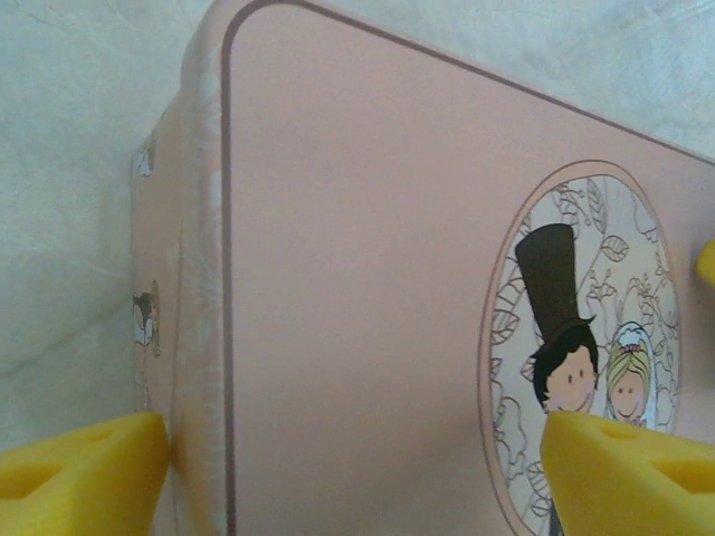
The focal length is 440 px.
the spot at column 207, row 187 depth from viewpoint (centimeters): 7
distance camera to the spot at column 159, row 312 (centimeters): 10
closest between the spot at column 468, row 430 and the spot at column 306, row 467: spot at column 306, row 467
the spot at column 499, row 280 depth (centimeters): 10
